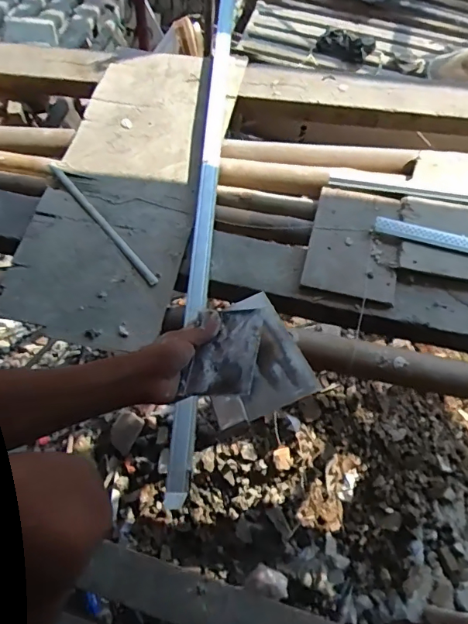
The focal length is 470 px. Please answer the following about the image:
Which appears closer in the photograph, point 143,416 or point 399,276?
point 399,276

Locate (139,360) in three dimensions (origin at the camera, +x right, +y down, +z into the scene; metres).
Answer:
(-0.104, 0.053, 0.519)

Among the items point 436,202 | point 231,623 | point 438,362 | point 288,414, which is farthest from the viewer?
point 288,414

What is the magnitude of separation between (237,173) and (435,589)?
7.609 ft

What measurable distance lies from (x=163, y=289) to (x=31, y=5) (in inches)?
60.10

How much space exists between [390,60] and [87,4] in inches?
54.17

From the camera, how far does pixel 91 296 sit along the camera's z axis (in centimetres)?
91.2

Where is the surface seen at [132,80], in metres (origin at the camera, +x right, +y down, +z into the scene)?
(-0.263, -0.601, 1.225)

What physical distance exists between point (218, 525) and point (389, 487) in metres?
0.822

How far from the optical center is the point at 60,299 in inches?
36.22

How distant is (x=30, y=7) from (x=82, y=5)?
20.0 centimetres

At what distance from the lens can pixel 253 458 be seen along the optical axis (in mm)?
2146

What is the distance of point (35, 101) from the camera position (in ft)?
4.396

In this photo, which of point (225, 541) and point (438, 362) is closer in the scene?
point (438, 362)

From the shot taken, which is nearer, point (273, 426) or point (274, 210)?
point (274, 210)

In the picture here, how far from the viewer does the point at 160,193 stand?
101.2 centimetres

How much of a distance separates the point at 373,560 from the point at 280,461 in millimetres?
733

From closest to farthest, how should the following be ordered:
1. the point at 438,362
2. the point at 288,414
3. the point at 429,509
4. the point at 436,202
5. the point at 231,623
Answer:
1. the point at 231,623
2. the point at 438,362
3. the point at 436,202
4. the point at 288,414
5. the point at 429,509

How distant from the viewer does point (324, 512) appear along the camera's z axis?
84.08 inches

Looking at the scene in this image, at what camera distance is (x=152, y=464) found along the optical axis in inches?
93.85

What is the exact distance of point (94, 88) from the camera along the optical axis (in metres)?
1.220

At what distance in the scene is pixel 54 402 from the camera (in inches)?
18.72

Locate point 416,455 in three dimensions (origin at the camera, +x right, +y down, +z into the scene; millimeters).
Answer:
(884, 696, 2283)
